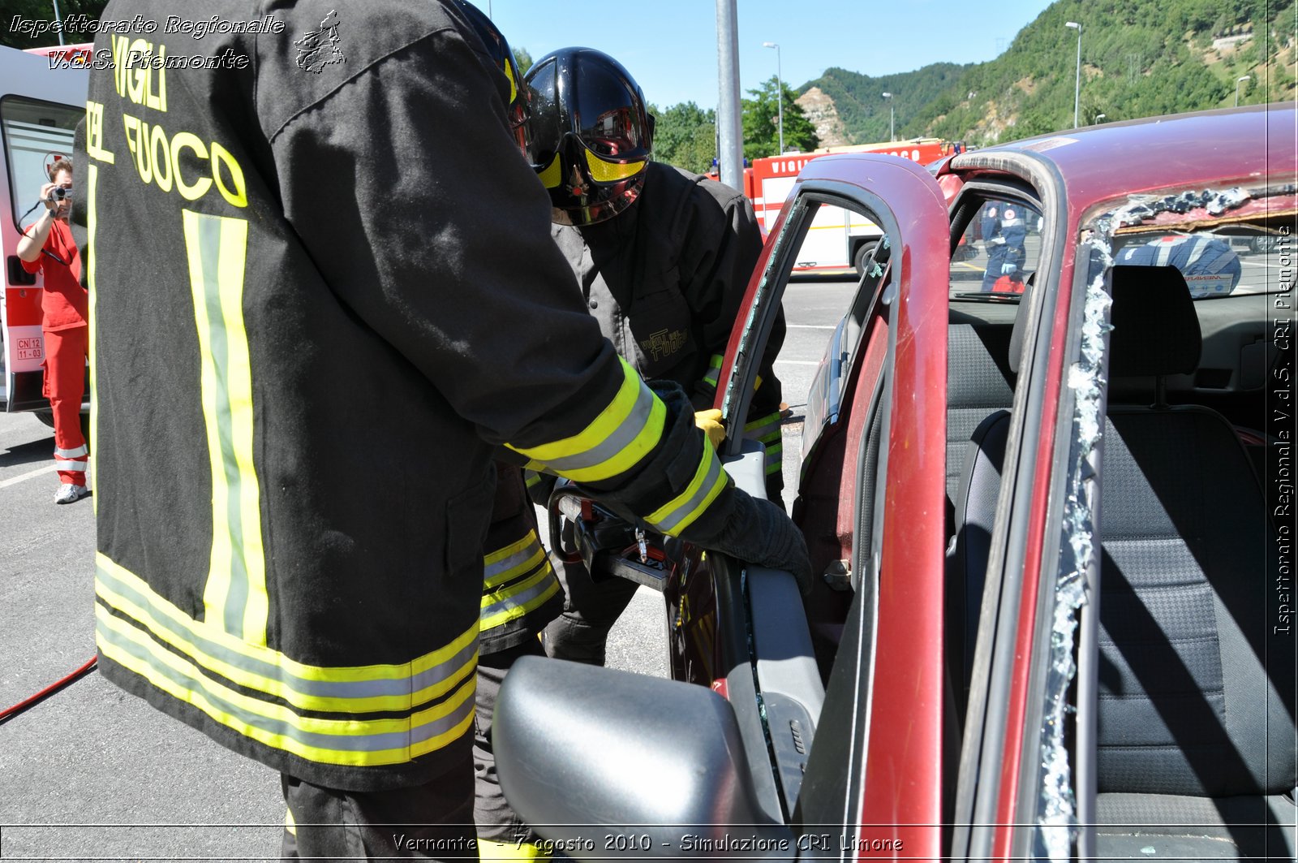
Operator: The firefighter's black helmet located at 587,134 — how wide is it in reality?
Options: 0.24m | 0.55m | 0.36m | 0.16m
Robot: 0.24m
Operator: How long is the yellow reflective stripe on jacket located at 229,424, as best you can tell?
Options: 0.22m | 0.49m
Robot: 0.49m
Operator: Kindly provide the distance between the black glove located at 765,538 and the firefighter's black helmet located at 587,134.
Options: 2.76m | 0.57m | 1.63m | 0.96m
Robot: 0.96m
